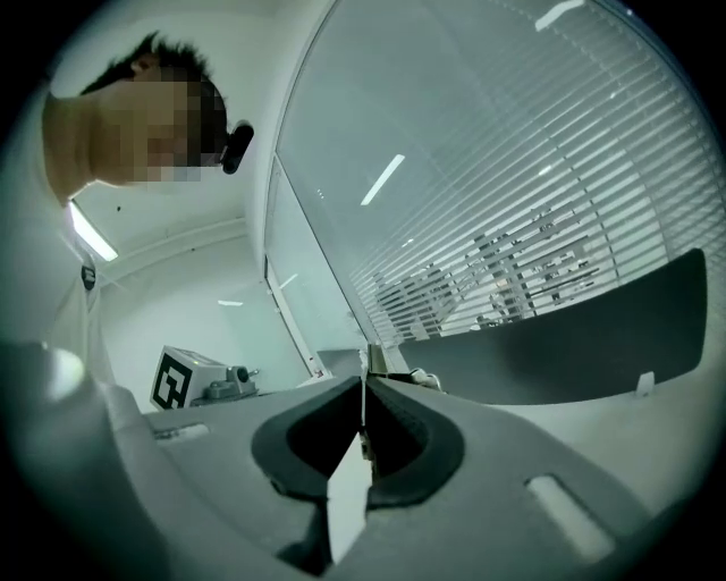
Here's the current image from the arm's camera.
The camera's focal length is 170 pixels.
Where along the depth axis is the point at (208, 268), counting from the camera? The camera is 2.074 meters from the point at (208, 268).
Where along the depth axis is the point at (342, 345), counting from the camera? The camera is 1.006 meters from the point at (342, 345).
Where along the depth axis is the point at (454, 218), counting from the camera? The camera is 0.330 meters from the point at (454, 218).
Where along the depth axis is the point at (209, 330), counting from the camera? The camera is 1.947 meters from the point at (209, 330).
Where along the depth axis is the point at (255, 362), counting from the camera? The camera is 2.155 meters from the point at (255, 362).
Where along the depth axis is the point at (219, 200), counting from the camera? The camera is 1.692 meters from the point at (219, 200).
